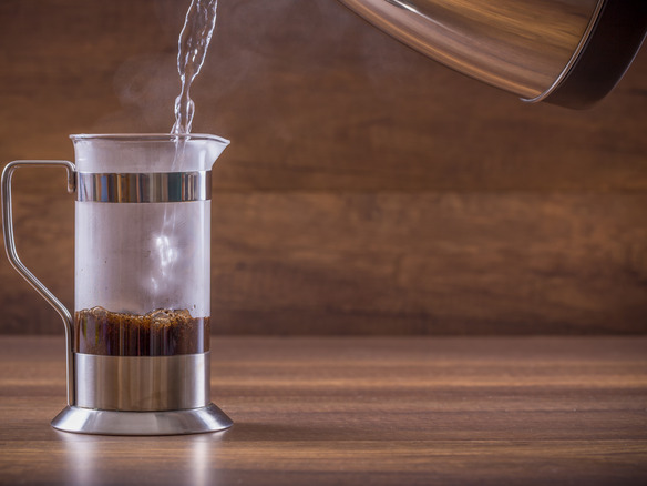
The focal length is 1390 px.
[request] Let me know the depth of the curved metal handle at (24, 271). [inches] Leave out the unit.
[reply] 30.7
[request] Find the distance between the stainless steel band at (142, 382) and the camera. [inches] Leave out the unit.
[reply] 30.0
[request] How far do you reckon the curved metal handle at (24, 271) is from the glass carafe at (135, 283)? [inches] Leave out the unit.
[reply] 2.6
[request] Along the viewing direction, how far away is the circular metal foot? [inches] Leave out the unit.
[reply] 29.8
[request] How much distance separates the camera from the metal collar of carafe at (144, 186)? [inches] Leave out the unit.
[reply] 30.0
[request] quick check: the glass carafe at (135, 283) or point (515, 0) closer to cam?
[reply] point (515, 0)
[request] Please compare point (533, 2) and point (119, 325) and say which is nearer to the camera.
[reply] point (533, 2)
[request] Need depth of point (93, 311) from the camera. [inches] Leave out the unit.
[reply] 30.5
